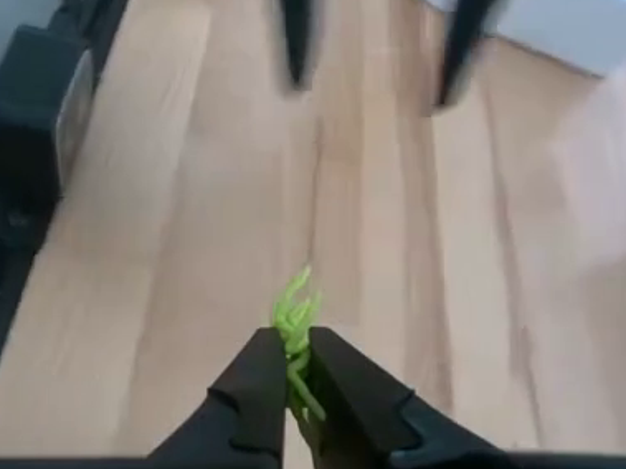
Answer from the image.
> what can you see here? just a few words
black gripper, green twisty strands, wooden surface, dark equipment, pale object
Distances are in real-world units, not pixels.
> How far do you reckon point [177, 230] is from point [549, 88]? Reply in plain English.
~302 mm
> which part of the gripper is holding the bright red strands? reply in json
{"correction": "the strands are bright green, not red", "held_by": "the tips of the black gripper fingers"}
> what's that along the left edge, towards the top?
it's a dark, boxy piece of equipment, though i can't tell exactly what it is.
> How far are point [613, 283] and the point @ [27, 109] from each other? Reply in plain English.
327 mm or so.
